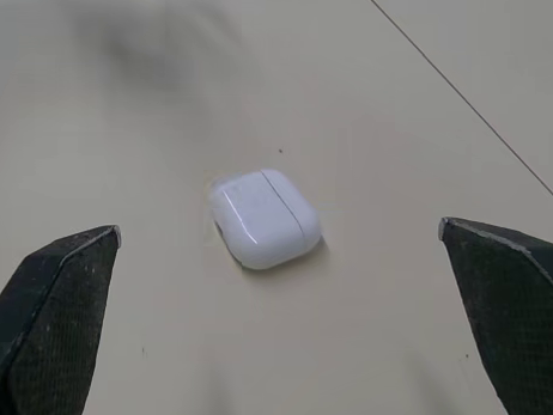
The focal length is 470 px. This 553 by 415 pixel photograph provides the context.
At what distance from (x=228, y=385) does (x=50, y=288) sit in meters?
0.14

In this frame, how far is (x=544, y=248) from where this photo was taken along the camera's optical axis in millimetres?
79

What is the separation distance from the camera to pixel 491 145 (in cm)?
29.8

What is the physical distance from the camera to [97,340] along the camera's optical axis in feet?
0.29

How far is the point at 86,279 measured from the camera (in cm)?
8.2

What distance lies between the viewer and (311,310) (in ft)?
0.70

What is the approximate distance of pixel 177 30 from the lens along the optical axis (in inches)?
14.76

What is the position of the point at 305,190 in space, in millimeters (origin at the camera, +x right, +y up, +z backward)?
(16, 10, -260)

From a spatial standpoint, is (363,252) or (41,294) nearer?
(41,294)

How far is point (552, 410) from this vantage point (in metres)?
0.07

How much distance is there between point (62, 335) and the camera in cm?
6.9

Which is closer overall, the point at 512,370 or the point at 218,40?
the point at 512,370

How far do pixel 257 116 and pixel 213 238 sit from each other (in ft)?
0.34

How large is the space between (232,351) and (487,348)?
0.422 ft

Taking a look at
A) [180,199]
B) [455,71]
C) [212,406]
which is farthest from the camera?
[455,71]

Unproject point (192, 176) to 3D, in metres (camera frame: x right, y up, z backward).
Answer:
(-0.048, 0.018, -0.262)

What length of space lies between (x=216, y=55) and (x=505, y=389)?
1.046 ft

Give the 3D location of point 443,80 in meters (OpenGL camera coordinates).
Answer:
(0.121, 0.093, -0.343)

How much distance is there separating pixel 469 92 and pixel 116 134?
0.24 m

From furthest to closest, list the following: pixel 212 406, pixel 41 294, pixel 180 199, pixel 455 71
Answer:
pixel 455 71, pixel 180 199, pixel 212 406, pixel 41 294

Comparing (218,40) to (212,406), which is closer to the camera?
(212,406)

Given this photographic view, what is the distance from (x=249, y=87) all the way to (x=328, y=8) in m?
0.14

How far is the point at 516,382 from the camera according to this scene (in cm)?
8.0
